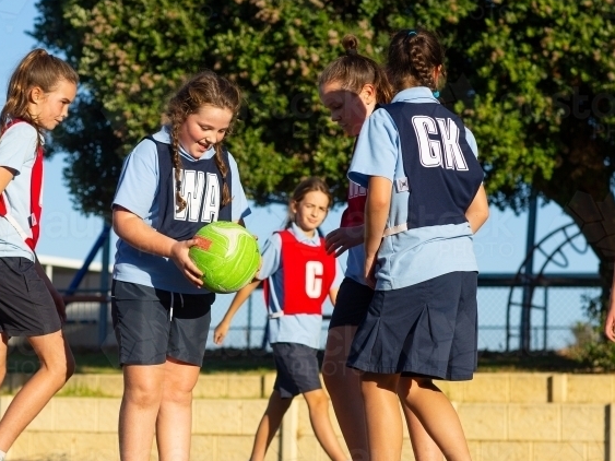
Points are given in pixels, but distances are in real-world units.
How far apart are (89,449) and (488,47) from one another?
23.5 ft

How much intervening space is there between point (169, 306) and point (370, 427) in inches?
56.6

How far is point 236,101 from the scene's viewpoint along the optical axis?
1277 cm

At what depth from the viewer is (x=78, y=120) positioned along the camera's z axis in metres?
39.7

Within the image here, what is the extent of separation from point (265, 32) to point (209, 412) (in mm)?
7373

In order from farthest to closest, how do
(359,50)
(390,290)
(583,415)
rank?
(359,50)
(583,415)
(390,290)

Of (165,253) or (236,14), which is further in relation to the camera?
(236,14)

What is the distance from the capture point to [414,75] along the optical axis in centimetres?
1205

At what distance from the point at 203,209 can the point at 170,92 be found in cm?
1775

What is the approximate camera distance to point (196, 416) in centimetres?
2374

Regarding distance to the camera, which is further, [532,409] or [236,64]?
[236,64]

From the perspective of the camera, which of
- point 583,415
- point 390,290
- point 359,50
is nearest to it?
point 390,290

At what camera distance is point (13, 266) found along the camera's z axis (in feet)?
43.6

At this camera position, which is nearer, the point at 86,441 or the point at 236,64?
the point at 86,441

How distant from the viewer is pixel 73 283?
4288 centimetres

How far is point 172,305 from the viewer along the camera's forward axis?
12688mm

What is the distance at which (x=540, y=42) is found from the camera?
95.1 ft

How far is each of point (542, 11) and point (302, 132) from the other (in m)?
3.14

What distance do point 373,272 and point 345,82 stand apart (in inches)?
61.4

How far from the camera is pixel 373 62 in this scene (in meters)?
13.1

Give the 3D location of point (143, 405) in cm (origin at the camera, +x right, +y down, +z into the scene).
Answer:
(-70, 75, 1244)

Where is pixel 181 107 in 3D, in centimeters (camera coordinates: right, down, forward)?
(-54, -53, 1267)

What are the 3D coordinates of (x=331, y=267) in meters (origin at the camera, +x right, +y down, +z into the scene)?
(0.15, 0.23, 18.28)
